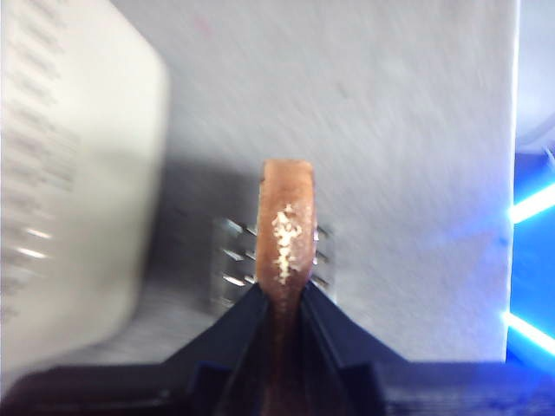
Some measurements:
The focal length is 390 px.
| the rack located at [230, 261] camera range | 319 mm |
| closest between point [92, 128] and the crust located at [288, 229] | The crust located at [288, 229] |
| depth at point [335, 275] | 303 mm |
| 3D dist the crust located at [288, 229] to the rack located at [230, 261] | 213 mm |
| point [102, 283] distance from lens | 268 mm |
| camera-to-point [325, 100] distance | 317 mm |
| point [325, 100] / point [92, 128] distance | 173 mm |
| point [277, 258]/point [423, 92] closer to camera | Point [277, 258] |
